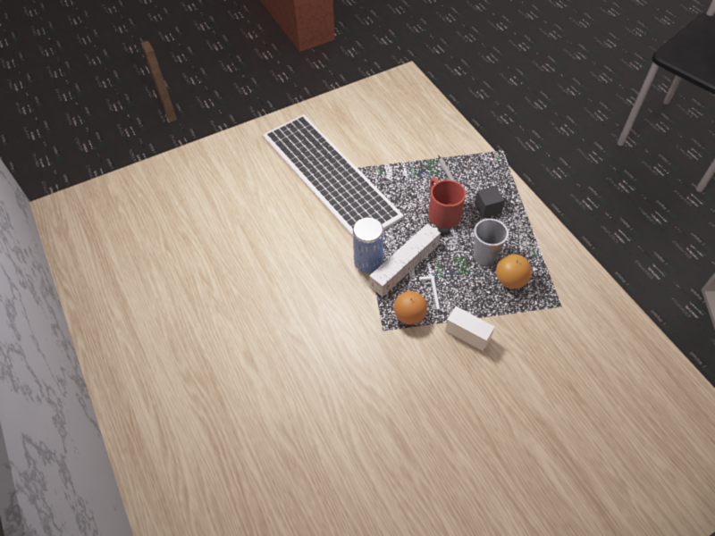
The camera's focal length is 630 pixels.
camera to the box @ x=404, y=260 distance pls
Answer in feet. Leave out the unit. 4.5
Between the block @ x=469, y=328 and the spot at pixel x=289, y=138, what's closest to the camera? block @ x=469, y=328
What distance is the cube @ x=489, y=202 from the camera at (feet)? Leave out the unit. 4.8
does the cup @ x=490, y=236 exceed 10 feet in distance from the camera No.
Range to the spot at pixel x=593, y=287 (feet)? Leave out the unit. 4.5
Given the spot at pixel x=117, y=422 and the spot at pixel x=349, y=163, return the one farther from the camera. spot at pixel x=349, y=163
